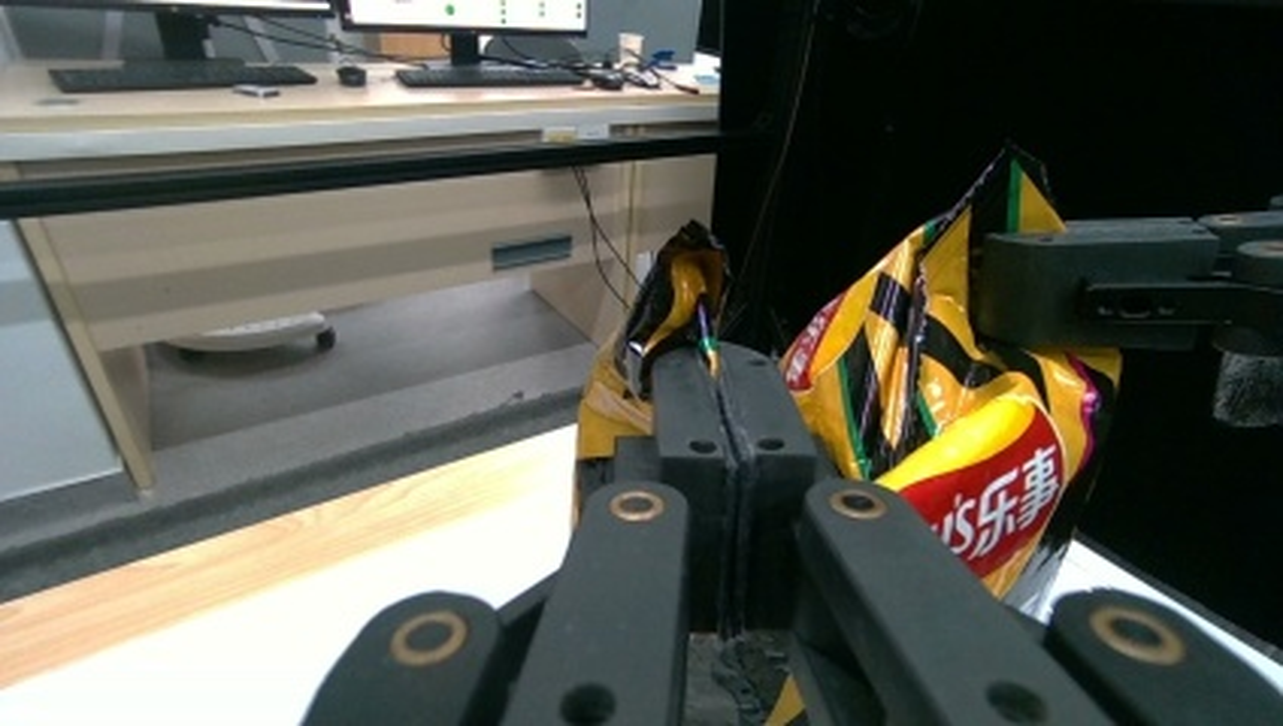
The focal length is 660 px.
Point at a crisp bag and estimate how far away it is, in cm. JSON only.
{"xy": [1012, 431], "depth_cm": 9.7}
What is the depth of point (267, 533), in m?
0.495
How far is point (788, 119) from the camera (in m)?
1.365
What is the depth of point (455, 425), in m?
1.597
